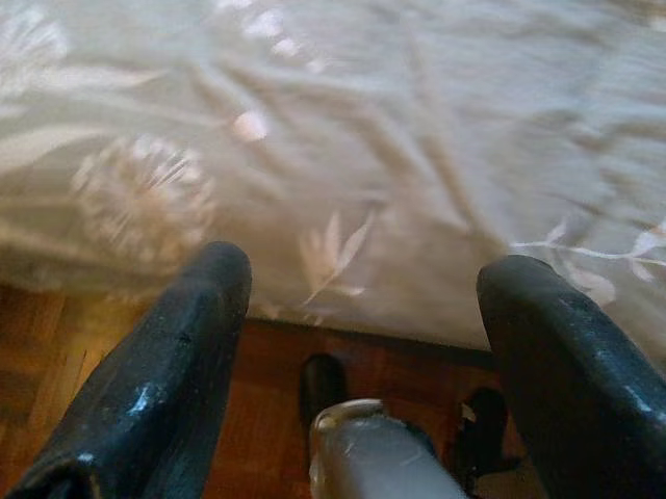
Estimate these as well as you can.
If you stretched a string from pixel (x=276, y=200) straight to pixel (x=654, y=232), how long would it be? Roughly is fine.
274 millimeters

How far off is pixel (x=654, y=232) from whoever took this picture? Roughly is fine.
304 millimeters

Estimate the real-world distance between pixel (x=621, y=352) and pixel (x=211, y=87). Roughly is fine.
280 millimeters

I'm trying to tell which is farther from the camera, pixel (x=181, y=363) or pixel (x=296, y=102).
pixel (x=296, y=102)

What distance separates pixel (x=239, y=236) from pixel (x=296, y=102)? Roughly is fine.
98 millimeters

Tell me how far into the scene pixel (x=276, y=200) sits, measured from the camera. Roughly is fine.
278 millimeters

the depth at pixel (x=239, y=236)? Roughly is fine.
280 millimeters

